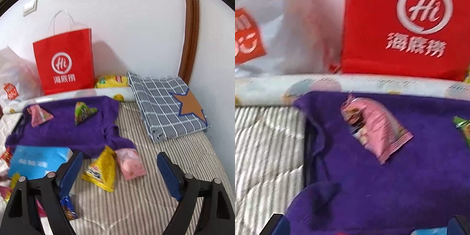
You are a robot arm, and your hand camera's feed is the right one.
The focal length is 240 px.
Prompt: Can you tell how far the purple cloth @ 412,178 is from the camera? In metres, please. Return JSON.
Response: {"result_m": 0.288}

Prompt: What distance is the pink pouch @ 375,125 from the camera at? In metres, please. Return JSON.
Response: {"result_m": 0.278}

